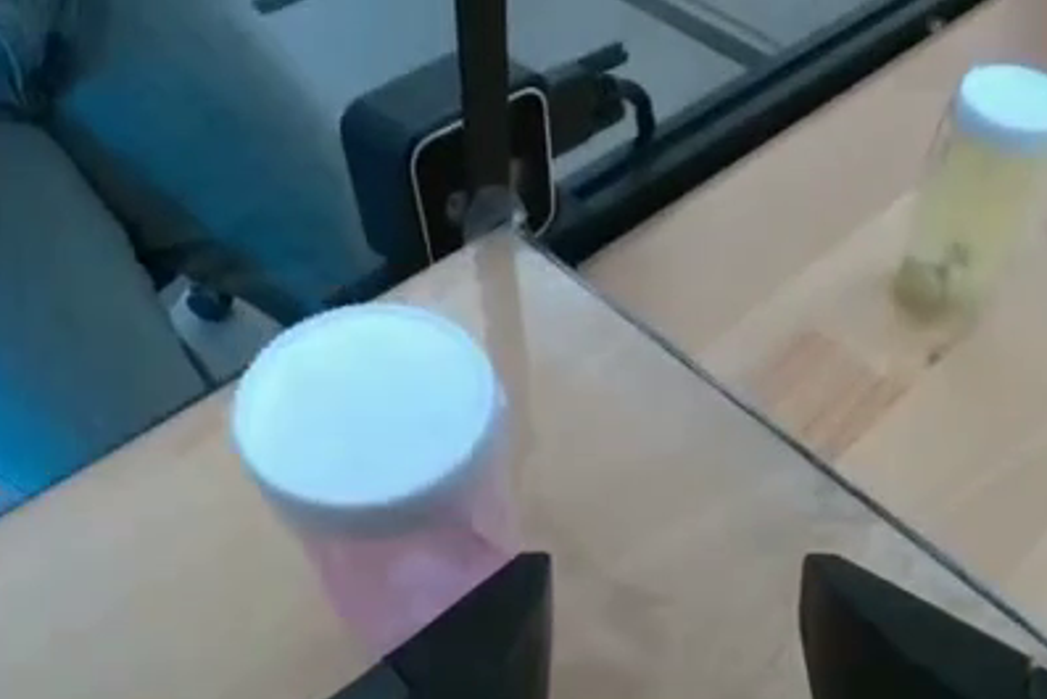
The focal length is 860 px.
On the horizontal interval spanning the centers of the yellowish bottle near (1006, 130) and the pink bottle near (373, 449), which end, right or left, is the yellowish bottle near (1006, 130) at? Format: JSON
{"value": "right"}
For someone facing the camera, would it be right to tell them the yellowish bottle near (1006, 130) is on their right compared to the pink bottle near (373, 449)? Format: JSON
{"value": "no"}
